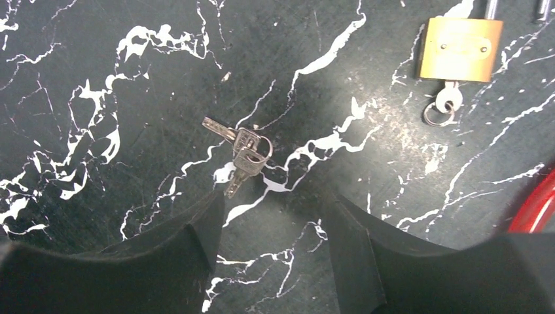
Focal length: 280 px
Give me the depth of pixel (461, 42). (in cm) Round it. 15 cm
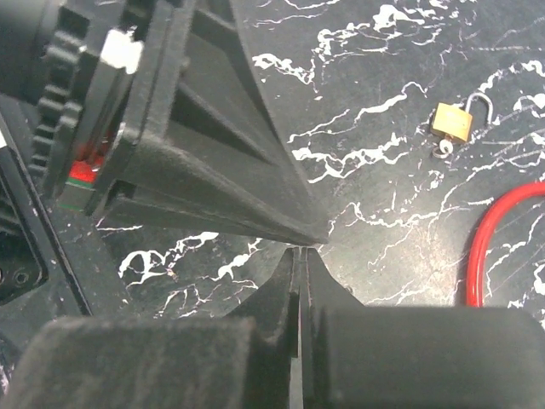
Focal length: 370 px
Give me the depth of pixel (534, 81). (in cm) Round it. 38 cm
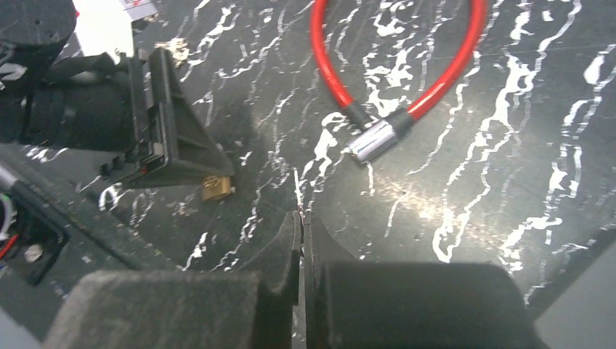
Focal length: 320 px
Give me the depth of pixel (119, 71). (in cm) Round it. 23 cm
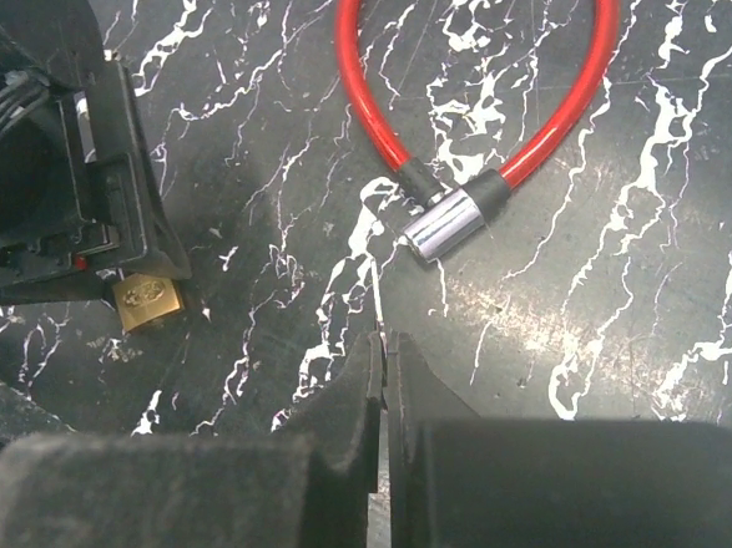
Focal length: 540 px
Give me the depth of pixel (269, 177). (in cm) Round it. 34 cm
